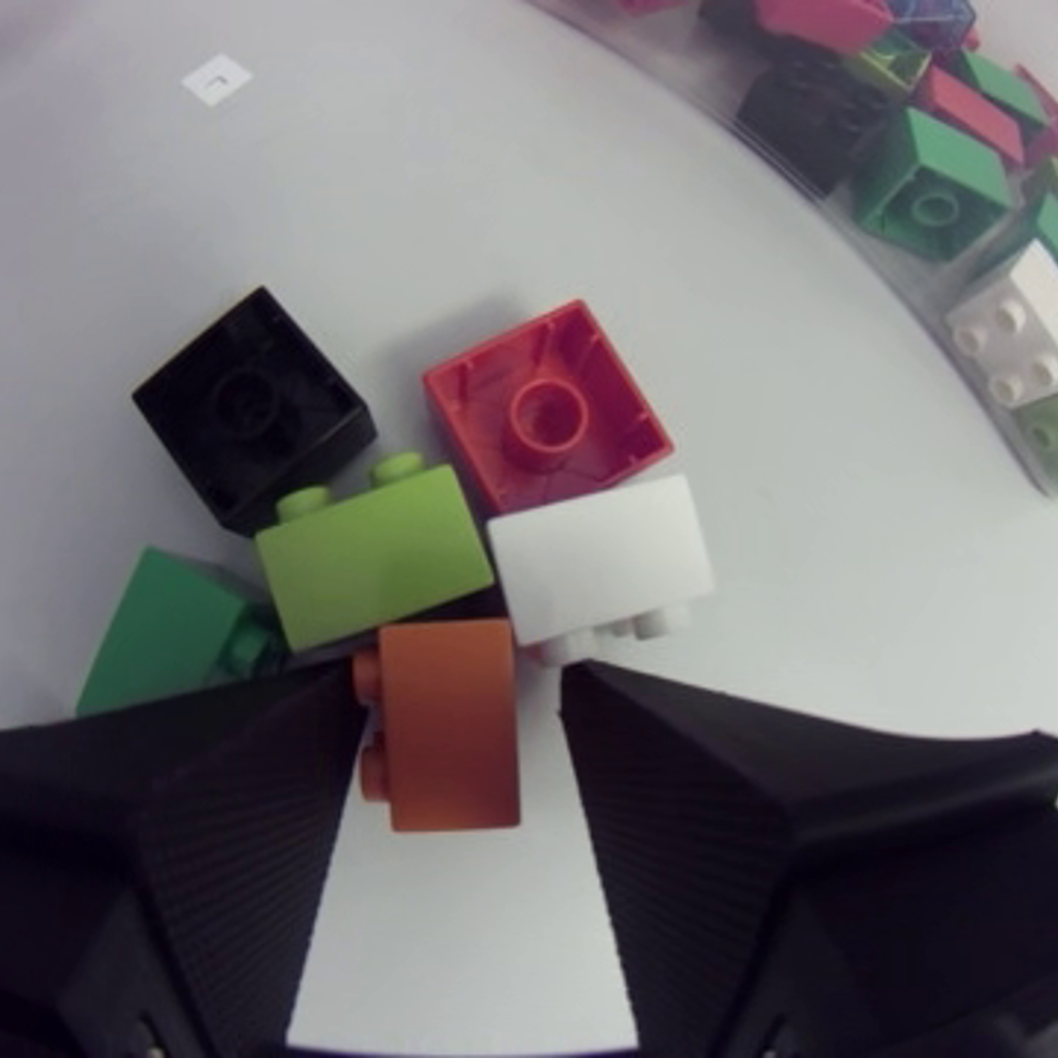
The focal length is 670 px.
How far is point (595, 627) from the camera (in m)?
0.101
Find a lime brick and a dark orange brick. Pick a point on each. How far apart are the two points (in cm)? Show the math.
Lime brick: pixel (374, 559), depth ≈ 9.6 cm
Dark orange brick: pixel (448, 724), depth ≈ 11.7 cm
Gap across the image ≈ 3.4 cm
Depth gap = 11.7 - 9.6 = 2.1 cm
Distance = √(gap across the image² + depth gap²) = √(3.4² + 2.1²) = 4.0 cm
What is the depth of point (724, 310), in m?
0.139
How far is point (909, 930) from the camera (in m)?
0.037
